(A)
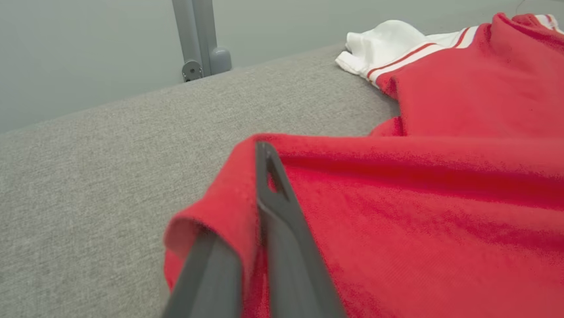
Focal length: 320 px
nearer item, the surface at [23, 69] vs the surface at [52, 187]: the surface at [52, 187]
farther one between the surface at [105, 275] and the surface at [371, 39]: the surface at [371, 39]
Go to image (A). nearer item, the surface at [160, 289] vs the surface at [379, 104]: the surface at [160, 289]
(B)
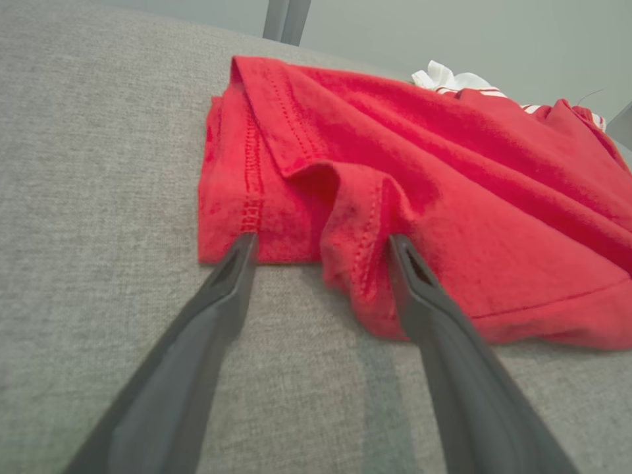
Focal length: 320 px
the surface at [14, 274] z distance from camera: 8.1 centimetres
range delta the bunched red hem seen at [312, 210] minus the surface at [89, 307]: 2.9 centimetres
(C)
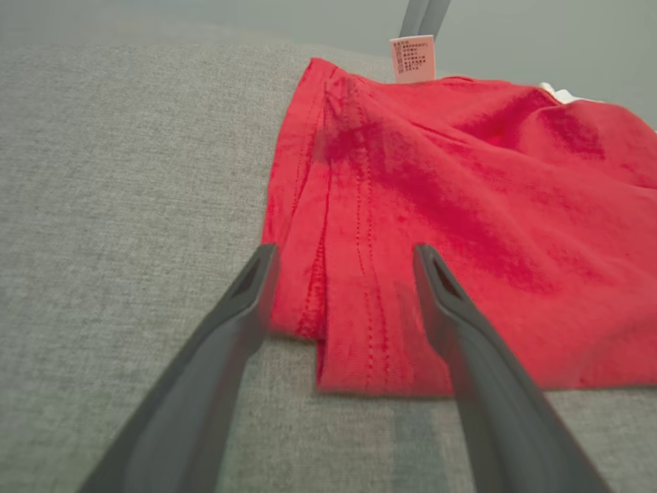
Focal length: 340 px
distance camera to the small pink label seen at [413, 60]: 19.5 centimetres
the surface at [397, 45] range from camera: 18.9 centimetres
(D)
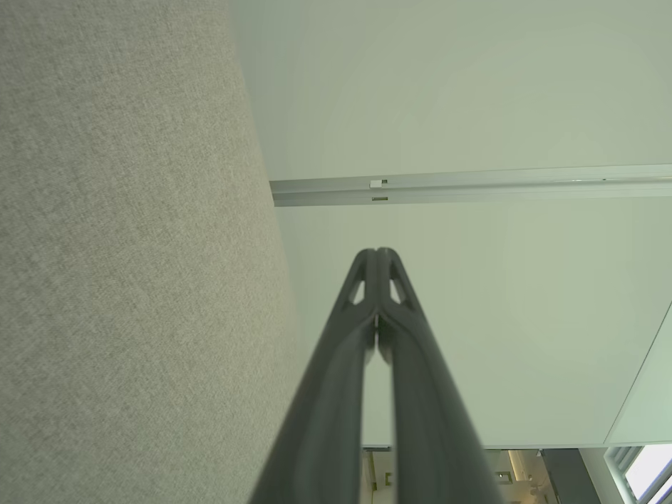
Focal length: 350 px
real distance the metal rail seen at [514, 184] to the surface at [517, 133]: 10.6 centimetres
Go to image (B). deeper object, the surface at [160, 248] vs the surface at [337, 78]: the surface at [337, 78]
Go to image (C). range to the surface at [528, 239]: 12.9 centimetres
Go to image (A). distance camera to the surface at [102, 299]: 13.0 centimetres
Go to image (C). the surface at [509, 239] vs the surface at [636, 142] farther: the surface at [636, 142]
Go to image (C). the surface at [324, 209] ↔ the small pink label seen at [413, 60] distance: 13.0 centimetres
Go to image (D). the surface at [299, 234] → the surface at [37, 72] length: 69.9 centimetres
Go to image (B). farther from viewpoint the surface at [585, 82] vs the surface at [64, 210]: the surface at [585, 82]
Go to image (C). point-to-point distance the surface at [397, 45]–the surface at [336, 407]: 19.3 centimetres
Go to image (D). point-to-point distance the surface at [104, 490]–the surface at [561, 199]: 82.8 centimetres
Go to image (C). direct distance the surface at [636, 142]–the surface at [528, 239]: 15.0 centimetres
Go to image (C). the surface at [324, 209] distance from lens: 12.9 centimetres
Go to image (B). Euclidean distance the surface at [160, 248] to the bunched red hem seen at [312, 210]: 5.1 centimetres
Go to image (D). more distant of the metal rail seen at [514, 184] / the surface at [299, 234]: the surface at [299, 234]
